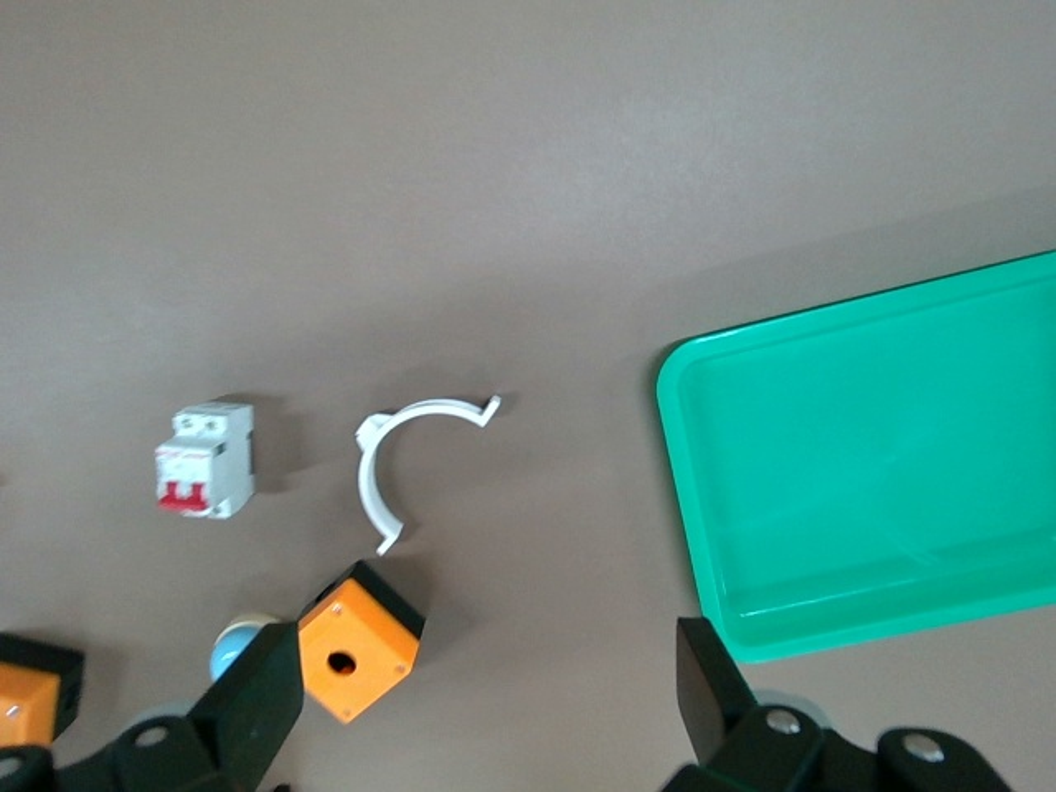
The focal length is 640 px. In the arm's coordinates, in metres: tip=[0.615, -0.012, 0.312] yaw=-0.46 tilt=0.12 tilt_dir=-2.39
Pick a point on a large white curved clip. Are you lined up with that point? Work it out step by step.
Large white curved clip: pixel (380, 424)
Going straight down, the gripper lands at: (531, 379)
Offset right in the picture ≈ -0.113 m
Offset up in the picture ≈ -0.031 m
Picture right, in the arm's axes = (cos(yaw), sin(yaw)) = (cos(-0.46), sin(-0.46)) = (0.896, -0.444)
Picture up, in the arm's axes = (-sin(yaw), cos(yaw)) = (0.444, 0.896)
Move = offset right × picture right + offset up × picture up = -0.113 × (0.896, -0.444) + (-0.031) × (0.444, 0.896) = (-0.115, 0.022) m
Goal = tip + move = (0.615, -0.012) + (-0.115, 0.022) = (0.500, 0.010) m
Distance to move = √((-0.115)² + 0.022²) = 0.117 m
Lined up (within 0.02 m)? 0.117 ≥ 0.02, so no
